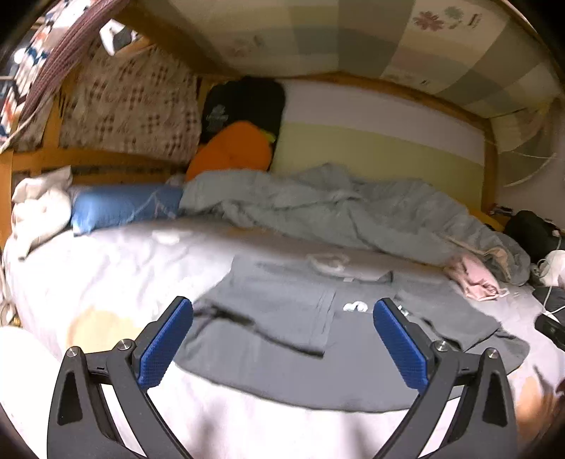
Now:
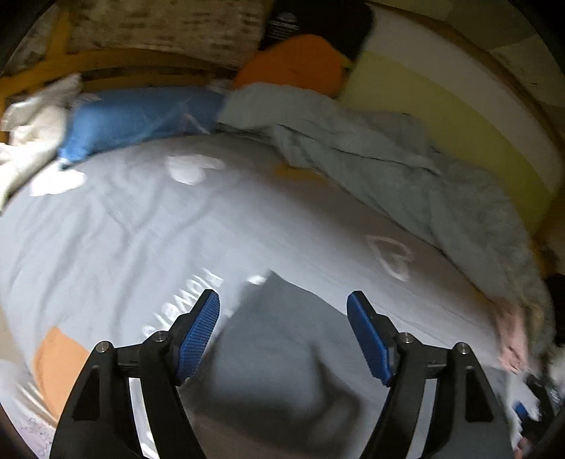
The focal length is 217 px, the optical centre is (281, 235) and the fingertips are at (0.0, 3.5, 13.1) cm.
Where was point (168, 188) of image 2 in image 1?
[158, 245]
